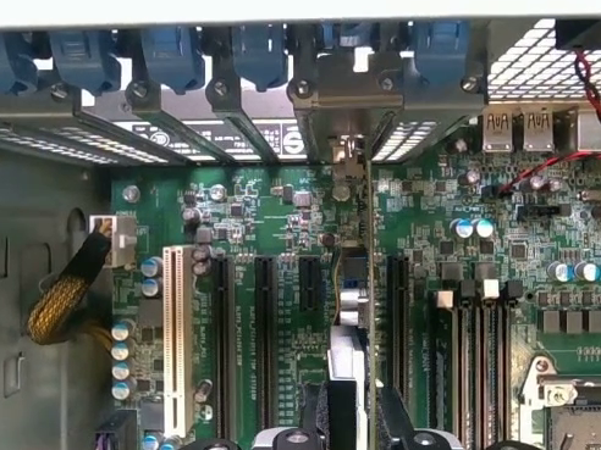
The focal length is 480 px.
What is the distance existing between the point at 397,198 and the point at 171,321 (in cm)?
11.9

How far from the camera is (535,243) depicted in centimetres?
22.2

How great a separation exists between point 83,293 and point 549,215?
0.197 m

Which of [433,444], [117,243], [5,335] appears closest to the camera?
[433,444]

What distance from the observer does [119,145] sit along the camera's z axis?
0.171m

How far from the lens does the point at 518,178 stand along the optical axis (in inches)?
7.58

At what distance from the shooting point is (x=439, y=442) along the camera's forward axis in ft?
0.355

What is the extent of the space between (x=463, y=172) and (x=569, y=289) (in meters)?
0.074

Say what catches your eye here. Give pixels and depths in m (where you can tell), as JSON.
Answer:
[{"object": "gpu", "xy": [345, 409]}, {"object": "motherboard", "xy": [424, 239], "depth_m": 0.225}]

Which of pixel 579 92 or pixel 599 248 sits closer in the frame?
pixel 579 92

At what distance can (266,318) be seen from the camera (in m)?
0.226

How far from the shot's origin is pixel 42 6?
78 millimetres

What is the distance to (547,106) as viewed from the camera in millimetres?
194

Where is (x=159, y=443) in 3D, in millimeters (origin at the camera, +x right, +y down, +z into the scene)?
(-66, 102, 226)

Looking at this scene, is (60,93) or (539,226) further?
(539,226)

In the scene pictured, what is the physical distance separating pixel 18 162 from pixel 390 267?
0.516 feet

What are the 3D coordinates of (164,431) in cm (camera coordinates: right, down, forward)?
(-6.2, 9.4, 21.9)

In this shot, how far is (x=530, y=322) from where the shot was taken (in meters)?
0.222
